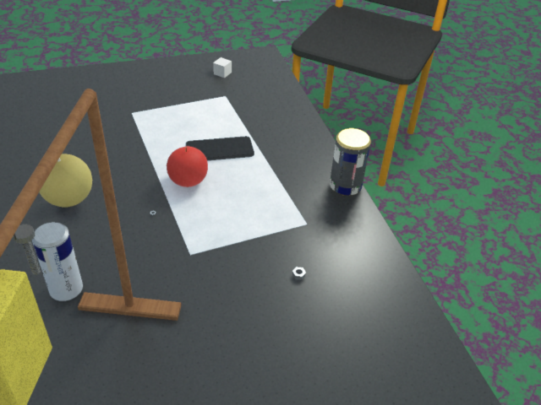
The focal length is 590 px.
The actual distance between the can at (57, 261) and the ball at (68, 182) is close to 32.3 cm.
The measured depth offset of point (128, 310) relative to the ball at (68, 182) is 32.7 cm.
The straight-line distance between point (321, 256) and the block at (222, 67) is 64.1 cm.
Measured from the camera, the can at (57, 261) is 88.7 cm away.
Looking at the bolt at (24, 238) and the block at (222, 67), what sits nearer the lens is the bolt.
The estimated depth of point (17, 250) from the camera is 103.1 cm.
